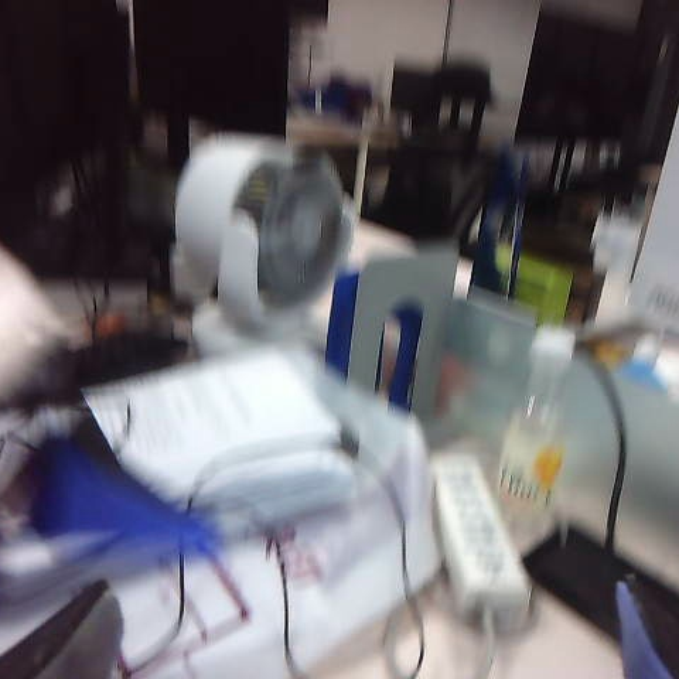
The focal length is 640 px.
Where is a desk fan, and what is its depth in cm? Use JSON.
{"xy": [263, 218], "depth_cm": 79.9}
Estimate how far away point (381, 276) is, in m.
0.700
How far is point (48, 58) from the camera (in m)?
0.841
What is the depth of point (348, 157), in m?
3.927
